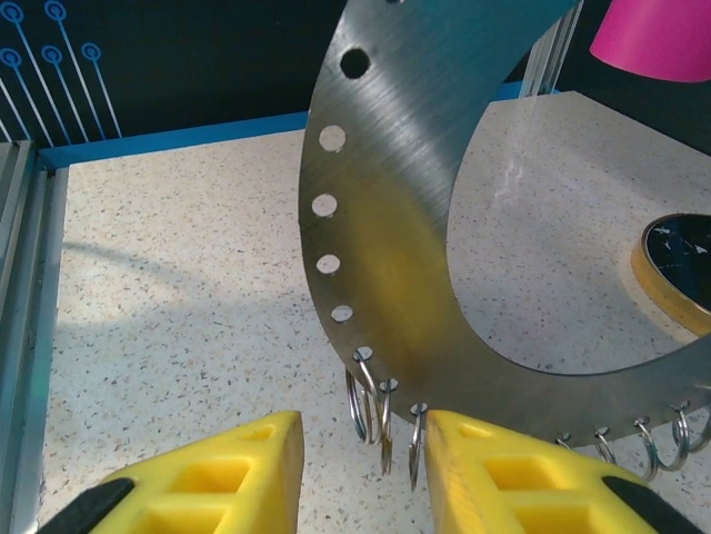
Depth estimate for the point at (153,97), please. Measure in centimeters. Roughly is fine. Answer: 51 cm
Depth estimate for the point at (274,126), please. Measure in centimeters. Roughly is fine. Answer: 56 cm
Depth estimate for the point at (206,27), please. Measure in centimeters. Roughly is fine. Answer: 49 cm
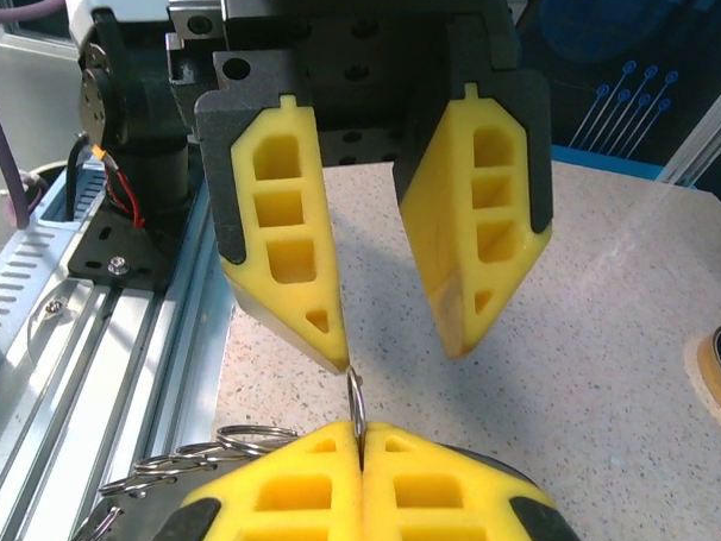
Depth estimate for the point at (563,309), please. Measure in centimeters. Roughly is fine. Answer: 44 cm
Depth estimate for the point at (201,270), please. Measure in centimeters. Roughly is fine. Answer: 38 cm
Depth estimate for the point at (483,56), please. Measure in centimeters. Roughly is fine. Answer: 11 cm
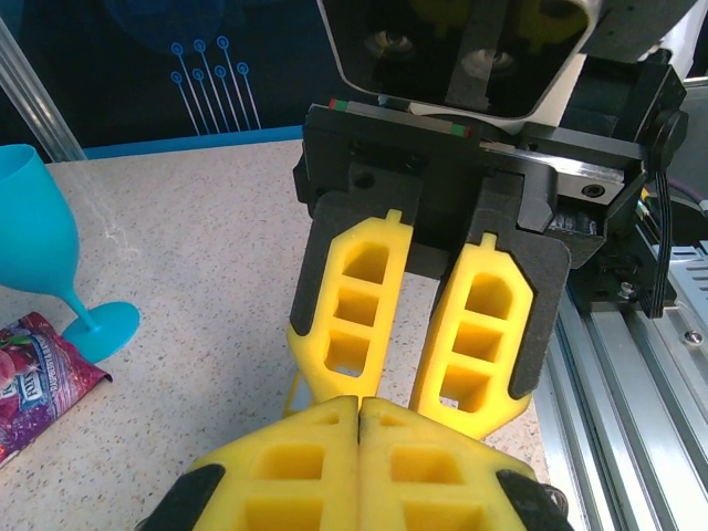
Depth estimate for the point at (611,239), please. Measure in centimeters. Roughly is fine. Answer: 36 cm
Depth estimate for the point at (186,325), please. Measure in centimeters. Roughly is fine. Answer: 38 cm
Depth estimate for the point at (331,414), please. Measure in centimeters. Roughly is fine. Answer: 8 cm
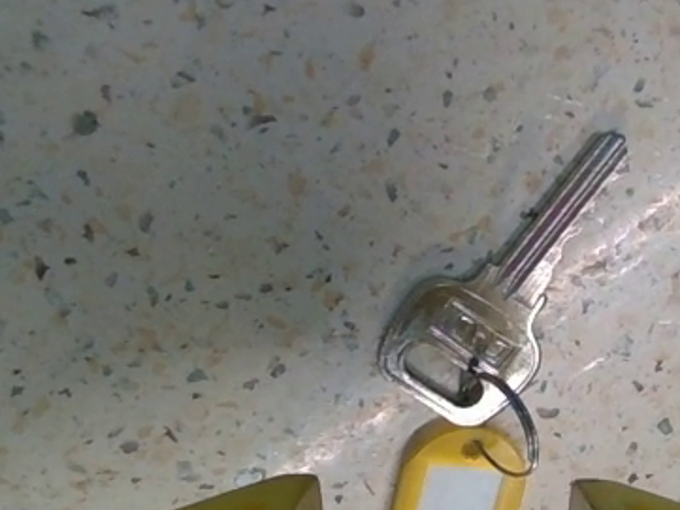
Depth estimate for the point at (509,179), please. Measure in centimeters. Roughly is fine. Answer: 11 cm
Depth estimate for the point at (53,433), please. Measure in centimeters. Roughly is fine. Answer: 12 cm
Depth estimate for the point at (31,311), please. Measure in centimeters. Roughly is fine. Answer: 12 cm
